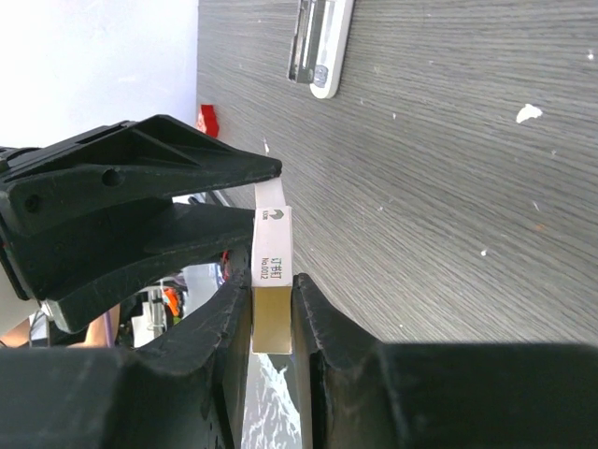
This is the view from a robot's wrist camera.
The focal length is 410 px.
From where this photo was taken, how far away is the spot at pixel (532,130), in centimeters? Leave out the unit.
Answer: 16.5
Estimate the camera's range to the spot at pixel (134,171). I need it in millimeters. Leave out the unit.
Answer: 175
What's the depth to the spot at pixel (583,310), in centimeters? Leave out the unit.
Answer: 15.2
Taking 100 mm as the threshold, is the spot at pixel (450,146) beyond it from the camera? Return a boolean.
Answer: true
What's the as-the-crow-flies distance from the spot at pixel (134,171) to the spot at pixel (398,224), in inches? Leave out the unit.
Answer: 5.9
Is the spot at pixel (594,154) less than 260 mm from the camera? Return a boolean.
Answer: true
